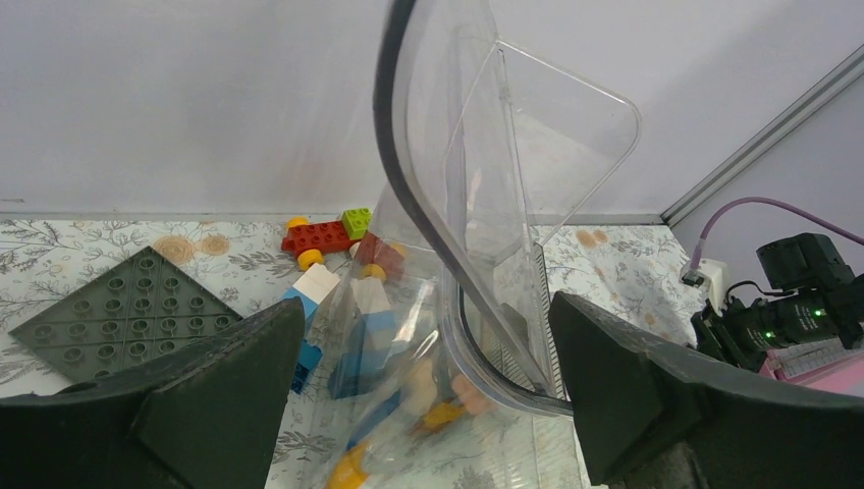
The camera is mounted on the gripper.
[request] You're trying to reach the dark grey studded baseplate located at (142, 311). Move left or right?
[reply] left
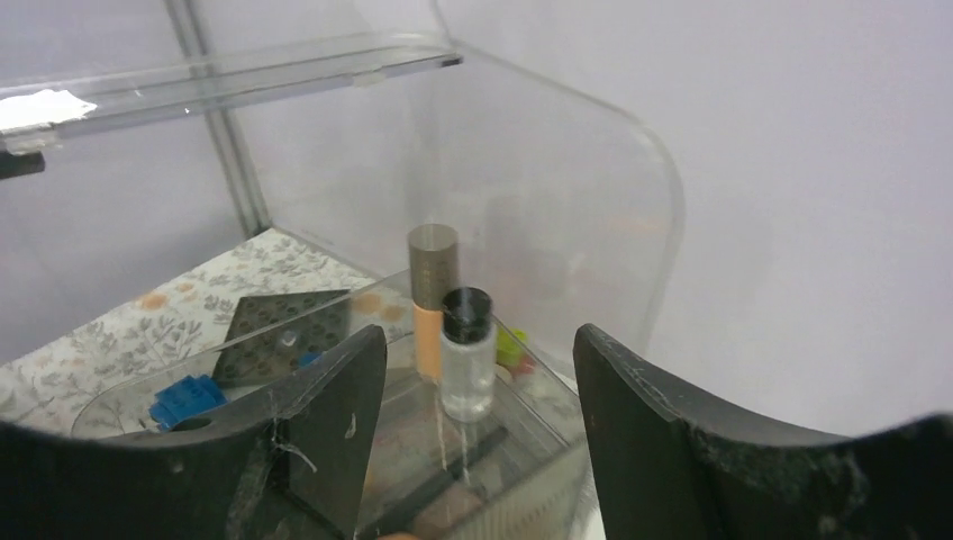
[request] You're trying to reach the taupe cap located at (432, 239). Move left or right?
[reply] left
